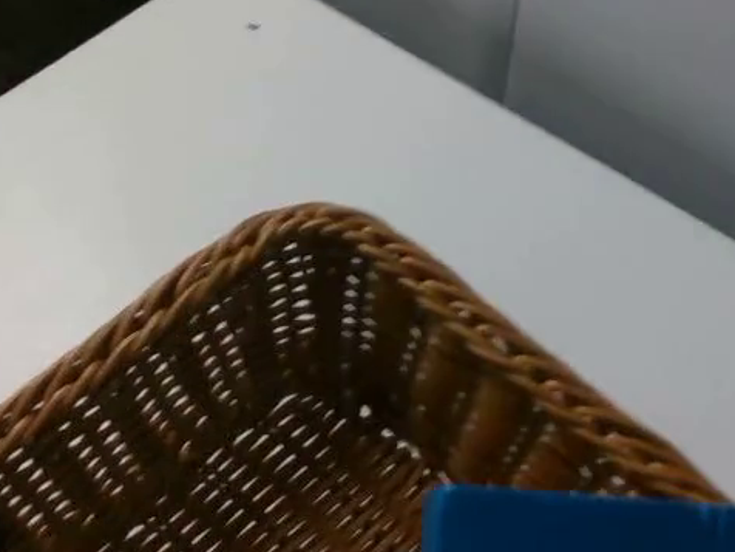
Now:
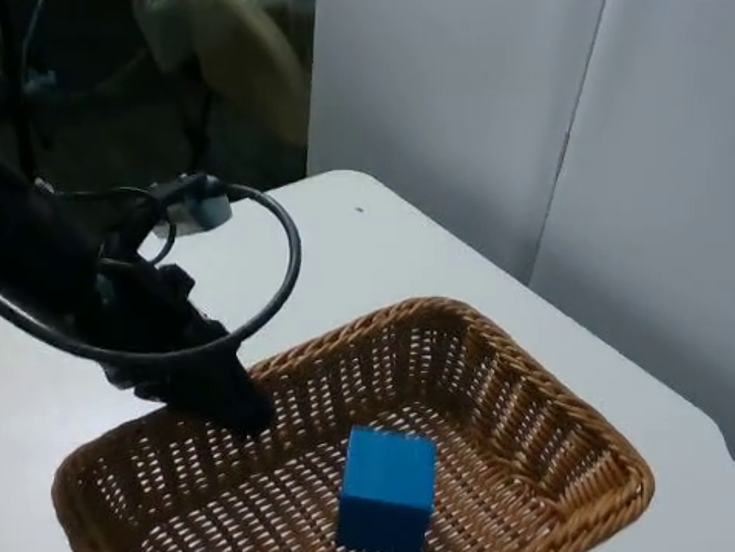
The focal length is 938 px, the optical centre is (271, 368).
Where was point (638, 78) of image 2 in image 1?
out of view
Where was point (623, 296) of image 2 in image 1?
[641, 107]
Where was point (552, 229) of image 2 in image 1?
[527, 16]
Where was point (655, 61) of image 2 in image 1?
out of view
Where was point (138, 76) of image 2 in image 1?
out of view
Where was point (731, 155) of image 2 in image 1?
out of view
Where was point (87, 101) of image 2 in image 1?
out of view
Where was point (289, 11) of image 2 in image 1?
out of view
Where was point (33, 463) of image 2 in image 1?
out of view
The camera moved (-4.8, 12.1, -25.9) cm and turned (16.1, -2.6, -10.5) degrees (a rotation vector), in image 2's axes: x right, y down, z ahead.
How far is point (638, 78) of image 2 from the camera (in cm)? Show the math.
In image 1: out of view, so can't triangulate
Depth by eye ~ 77.3 cm
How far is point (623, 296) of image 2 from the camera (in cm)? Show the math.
In image 1: (641, 107)
Lens distortion: small
Without the rotation = (641, 107) rotated by (-16.1, 2.6, 10.5) degrees = (698, 448)
Shift in y = 448 - 296 = 152 px
Pixels from centre = 448 - 368 = 80 px
Depth = (focal length * move down - pixels from centre * move ahead) / shift = (938 * 12.1 - 80 * (-25.9)) / 152 = (11349.8 - (-2072)) / 152 = 13421.8 / 152 = 88.3 cm
